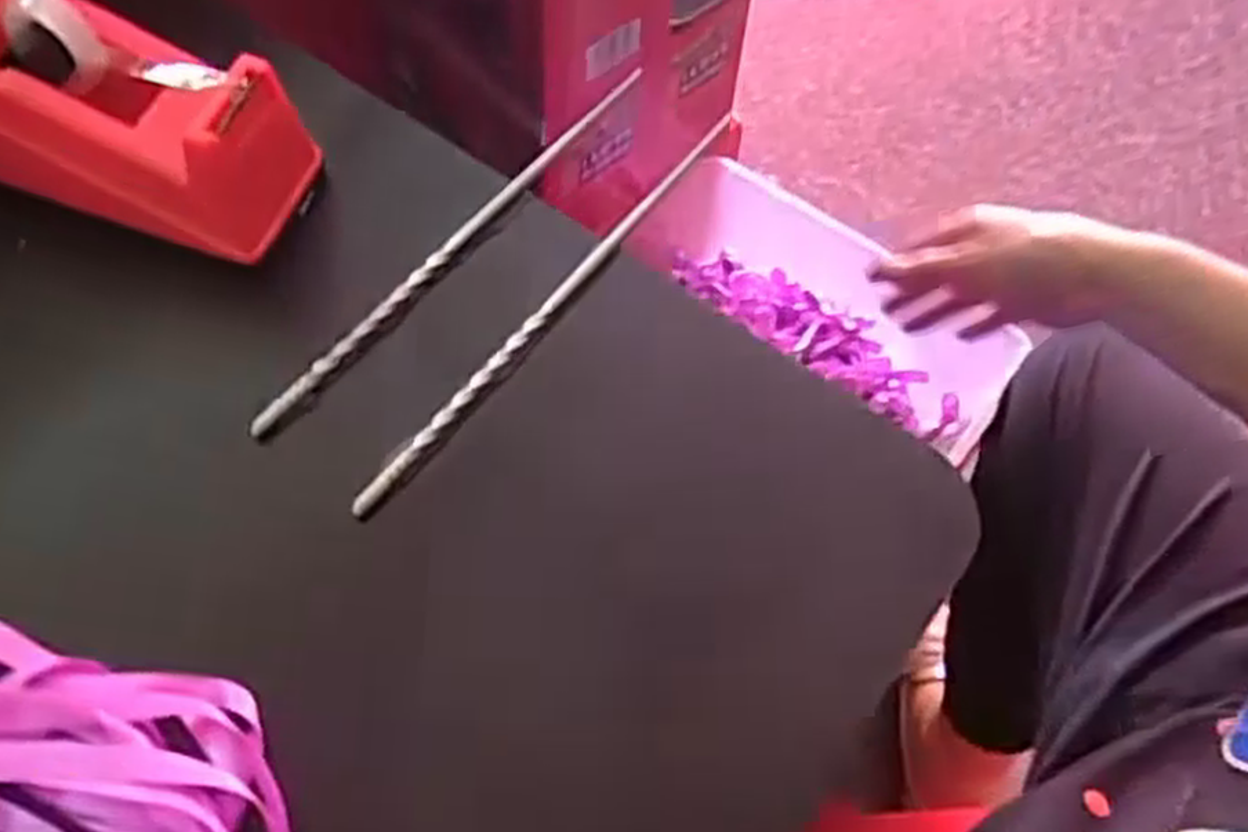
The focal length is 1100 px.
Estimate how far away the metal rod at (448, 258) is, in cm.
42.9
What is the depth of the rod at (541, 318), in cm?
41.1
